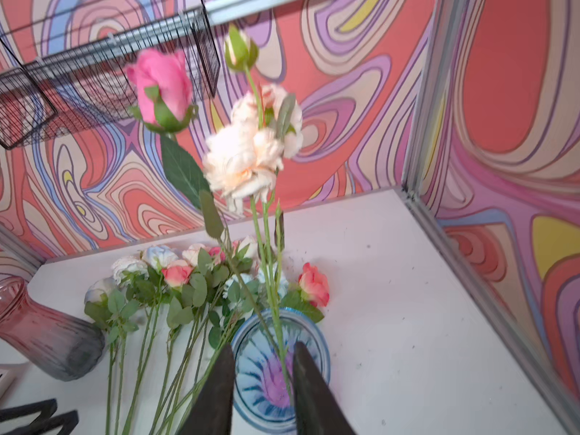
Seen from the camera, the surface at column 23, row 258 lies at a depth of 0.683 meters.
The surface at column 222, row 328 lies at roughly 0.480 meters from the camera.
The camera sees the surface at column 131, row 359 at a depth of 0.462 meters.
